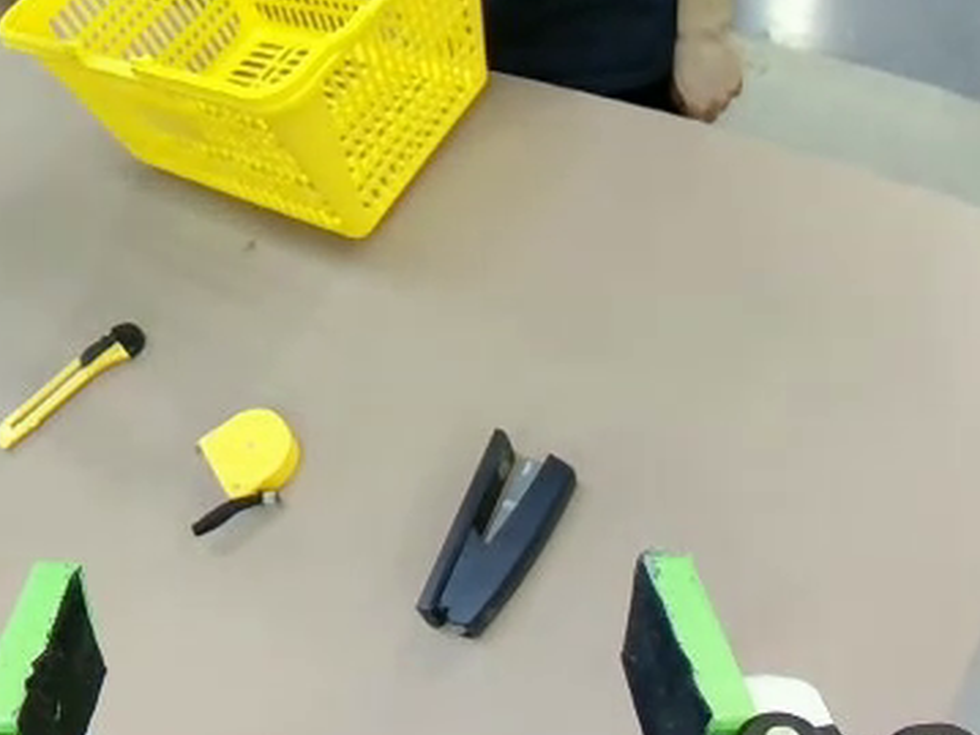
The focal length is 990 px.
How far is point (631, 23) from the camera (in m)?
0.92
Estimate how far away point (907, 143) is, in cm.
174.3
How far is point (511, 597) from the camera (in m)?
0.54
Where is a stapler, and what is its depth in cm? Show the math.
Pixel: (492, 534)
Edges: (453, 523), (535, 560)
Span in the image = sqrt((535 - 453)^2 + (560 - 523)^2) = 90 px
Physical span ≈ 5.1 cm
Depth = focal length * physical span / span in the image = 990 * 5.1 / 90 = 56.1 cm
